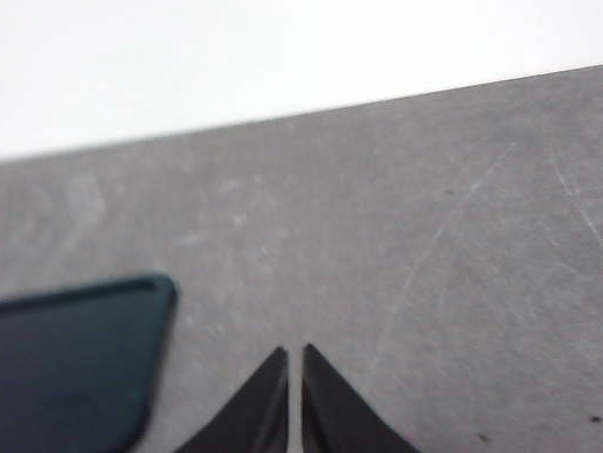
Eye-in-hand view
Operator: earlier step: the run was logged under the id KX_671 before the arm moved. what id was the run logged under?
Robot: KX_671
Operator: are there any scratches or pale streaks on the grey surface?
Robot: yes, there are some pale streaks on it.
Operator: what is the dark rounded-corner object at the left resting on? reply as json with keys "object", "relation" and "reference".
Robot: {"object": "dark rounded-corner object", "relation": "on", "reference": "grey surface"}
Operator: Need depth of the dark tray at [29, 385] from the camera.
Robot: 12.4in
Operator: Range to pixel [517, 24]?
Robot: 26.2in
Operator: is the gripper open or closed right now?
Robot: the gripper looks closed, or very nearly so.
